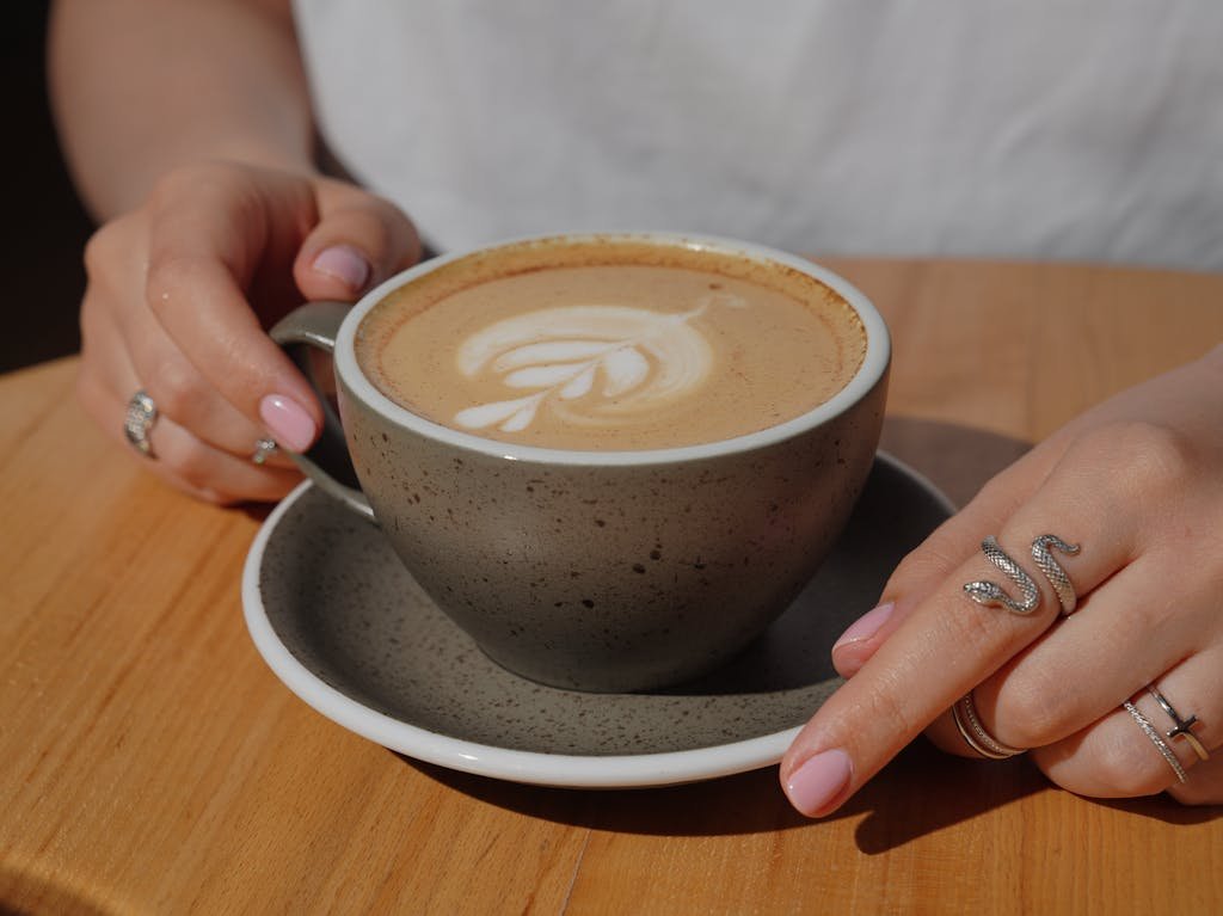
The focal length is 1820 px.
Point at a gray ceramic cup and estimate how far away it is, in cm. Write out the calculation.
Pixel: (600, 512)
Edge pixels: (296, 459), (839, 532)
Apparent span = √((839 − 296)² + (532 − 459)²) = 548 px
Actual span ≈ 10.7 cm
Distance from the camera = focal length × actual span / apparent span = 1820 × 10.7 / 548 = 35.5 cm
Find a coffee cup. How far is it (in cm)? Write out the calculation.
Pixel: (604, 443)
Edge pixels: (296, 458), (873, 448)
Apparent span = √((873 − 296)² + (458 − 448)²) = 577 px
Actual span ≈ 11.7 cm
Distance from the camera = focal length × actual span / apparent span = 1820 × 11.7 / 577 = 36.9 cm
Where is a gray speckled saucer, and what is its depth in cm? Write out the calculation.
Pixel: (530, 724)
Edge pixels: (257, 646), (824, 656)
Apparent span = √((824 − 257)² + (656 − 646)²) = 567 px
Actual span ≈ 11.9 cm
Distance from the camera = focal length × actual span / apparent span = 1820 × 11.9 / 567 = 38.2 cm
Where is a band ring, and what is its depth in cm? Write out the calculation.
Pixel: (1156, 741)
Edge pixels: (1125, 701), (1187, 780)
Apparent span = √((1187 − 1125)² + (780 − 701)²) = 100 px
Actual span ≈ 1.9 cm
Distance from the camera = focal length × actual span / apparent span = 1820 × 1.9 / 100 = 34.6 cm
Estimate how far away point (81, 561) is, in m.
0.442
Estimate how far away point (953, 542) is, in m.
0.365
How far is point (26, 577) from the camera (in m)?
0.435
